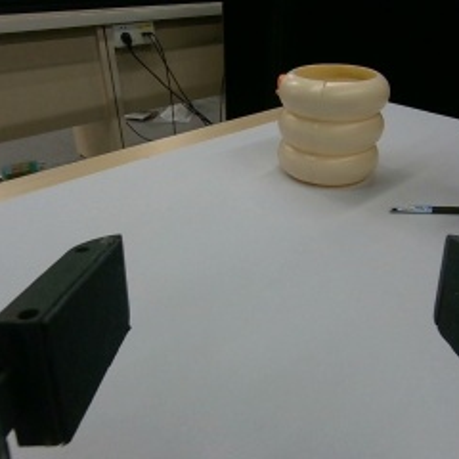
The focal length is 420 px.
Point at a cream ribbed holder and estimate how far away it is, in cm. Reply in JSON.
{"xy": [333, 94], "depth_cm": 36.3}
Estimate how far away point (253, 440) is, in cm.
19.4
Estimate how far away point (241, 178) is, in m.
0.437
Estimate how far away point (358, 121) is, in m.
0.378
